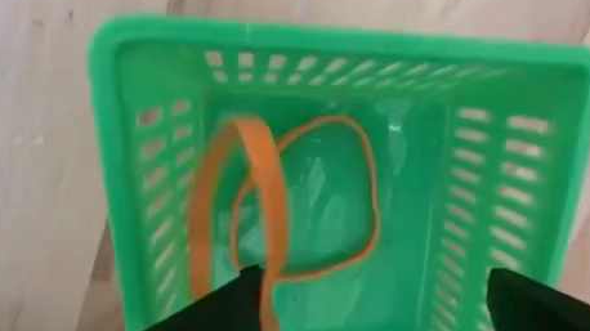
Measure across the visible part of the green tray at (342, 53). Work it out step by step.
Real size ≈ 11.2 cm
Edge pixels: (109, 224), (564, 256)
Size in pixels = √((564 - 109)² + (256 - 224)²) = 456 px
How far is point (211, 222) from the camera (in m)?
0.142
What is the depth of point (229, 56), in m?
0.086
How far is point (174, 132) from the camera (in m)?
0.107
